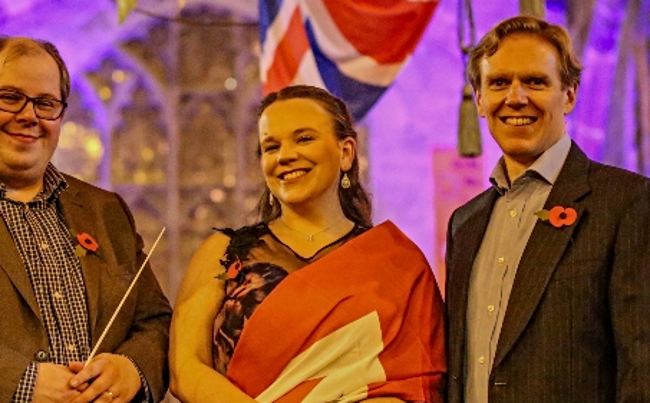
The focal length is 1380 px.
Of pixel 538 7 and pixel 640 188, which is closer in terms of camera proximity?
pixel 640 188

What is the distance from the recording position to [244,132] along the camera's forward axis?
32.3ft

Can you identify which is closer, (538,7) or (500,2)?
(538,7)

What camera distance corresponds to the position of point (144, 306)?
2.95m

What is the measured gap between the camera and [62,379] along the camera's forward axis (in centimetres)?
261

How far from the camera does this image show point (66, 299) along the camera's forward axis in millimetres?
2773

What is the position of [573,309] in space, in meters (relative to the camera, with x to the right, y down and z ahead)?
(0.46, 0.20, 2.58)

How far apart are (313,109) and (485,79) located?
36 cm

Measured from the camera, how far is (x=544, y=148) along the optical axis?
2767mm

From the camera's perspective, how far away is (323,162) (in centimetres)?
284

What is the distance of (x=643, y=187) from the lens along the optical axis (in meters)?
2.61

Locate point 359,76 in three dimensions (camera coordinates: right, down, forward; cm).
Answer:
(15, -53, 594)

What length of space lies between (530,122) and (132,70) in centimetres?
739

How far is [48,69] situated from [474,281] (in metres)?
0.97

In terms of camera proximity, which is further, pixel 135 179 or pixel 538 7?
pixel 135 179

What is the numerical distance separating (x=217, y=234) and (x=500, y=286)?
62 centimetres

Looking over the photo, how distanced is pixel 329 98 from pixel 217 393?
68 cm

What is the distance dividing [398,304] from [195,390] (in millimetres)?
433

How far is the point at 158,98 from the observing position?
9.83 metres

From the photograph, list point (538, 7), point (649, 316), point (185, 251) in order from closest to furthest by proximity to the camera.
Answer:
point (649, 316)
point (538, 7)
point (185, 251)

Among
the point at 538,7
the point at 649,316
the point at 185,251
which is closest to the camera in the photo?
the point at 649,316

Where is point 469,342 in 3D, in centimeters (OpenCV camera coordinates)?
(29, 28, 272)

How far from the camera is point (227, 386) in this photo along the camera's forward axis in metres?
2.66
